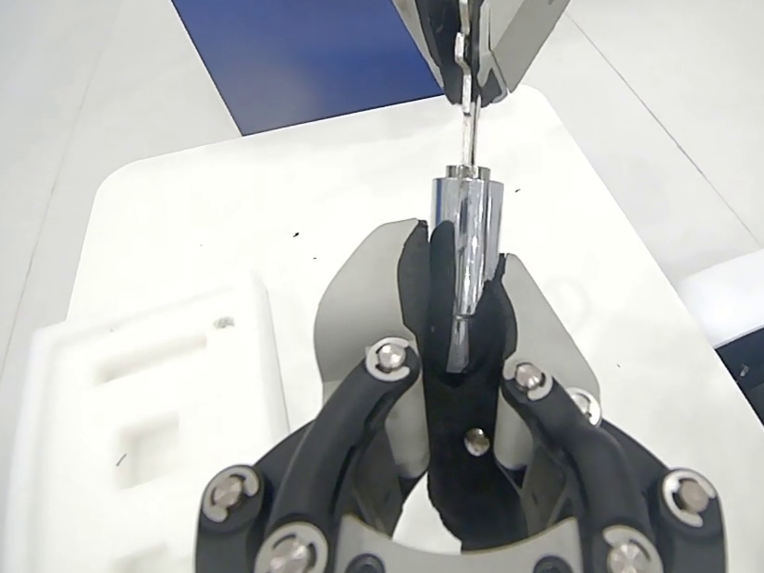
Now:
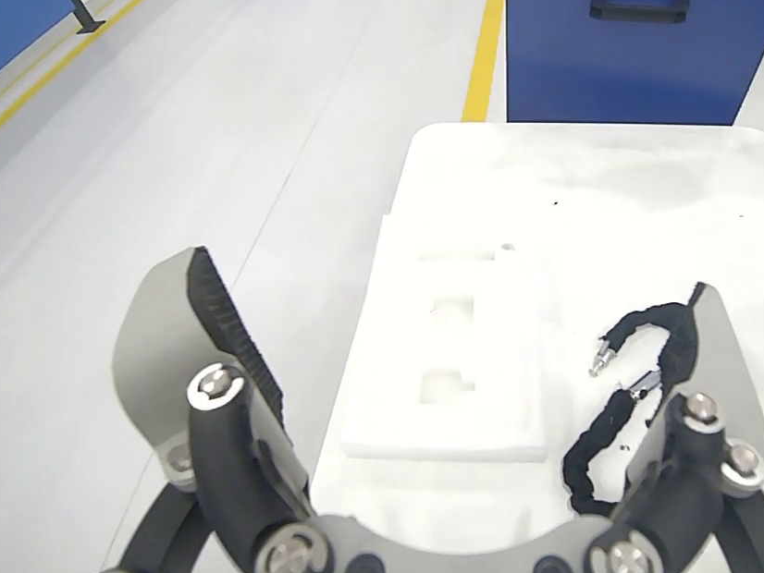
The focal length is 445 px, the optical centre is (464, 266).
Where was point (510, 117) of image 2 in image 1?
[241, 130]
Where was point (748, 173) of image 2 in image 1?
[515, 135]
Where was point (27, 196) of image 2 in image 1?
out of view
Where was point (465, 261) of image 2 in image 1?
[165, 359]
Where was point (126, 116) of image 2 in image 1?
out of view
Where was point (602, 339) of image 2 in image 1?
hidden
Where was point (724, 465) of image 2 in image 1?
on the gripper
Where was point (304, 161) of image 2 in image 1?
[51, 232]
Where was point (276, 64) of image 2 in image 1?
out of view
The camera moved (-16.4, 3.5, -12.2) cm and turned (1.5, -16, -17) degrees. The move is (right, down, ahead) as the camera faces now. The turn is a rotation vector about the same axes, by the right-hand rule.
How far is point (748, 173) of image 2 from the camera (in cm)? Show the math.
Same point in image 1: (515, 135)
Lens distortion: too large to triangulate
Depth: about 65.9 cm
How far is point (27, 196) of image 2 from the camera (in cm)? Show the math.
Same point in image 1: out of view, so can't triangulate
Depth: about 172.1 cm
